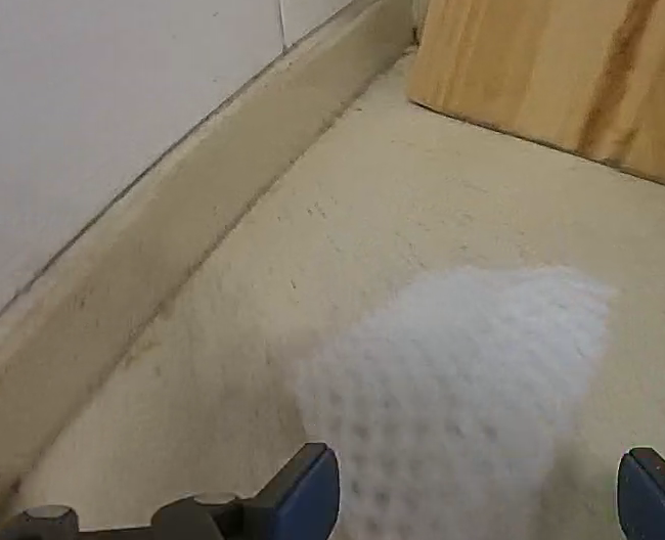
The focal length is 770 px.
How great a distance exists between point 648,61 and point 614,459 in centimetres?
16.5

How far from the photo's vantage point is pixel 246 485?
0.220 meters

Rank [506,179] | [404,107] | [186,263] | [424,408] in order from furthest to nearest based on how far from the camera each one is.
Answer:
[404,107], [506,179], [186,263], [424,408]

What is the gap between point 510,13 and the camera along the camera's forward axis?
0.310m

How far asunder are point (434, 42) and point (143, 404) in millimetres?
208

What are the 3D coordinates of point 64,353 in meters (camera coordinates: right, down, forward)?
(-0.088, 0.026, 0.238)

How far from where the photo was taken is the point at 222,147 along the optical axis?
0.978 feet

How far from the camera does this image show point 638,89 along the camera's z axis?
0.961ft

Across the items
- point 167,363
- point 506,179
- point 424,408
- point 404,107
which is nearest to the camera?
point 424,408

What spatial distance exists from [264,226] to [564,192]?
12.6cm

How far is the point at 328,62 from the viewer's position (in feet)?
1.166

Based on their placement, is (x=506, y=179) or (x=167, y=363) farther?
(x=506, y=179)

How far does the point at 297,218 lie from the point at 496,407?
121mm

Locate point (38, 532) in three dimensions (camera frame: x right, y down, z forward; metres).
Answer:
(-0.040, 0.033, 0.091)

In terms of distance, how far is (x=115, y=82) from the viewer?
0.818ft

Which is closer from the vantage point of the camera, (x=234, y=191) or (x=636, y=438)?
(x=636, y=438)

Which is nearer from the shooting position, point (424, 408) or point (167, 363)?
point (424, 408)

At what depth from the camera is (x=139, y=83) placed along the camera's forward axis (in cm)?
26.1

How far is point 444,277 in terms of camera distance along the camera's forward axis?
11.00 inches

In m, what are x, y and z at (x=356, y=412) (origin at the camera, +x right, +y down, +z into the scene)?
(0.007, 0.044, 0.236)

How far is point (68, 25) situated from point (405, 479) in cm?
17.2

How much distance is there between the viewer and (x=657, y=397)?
227 millimetres
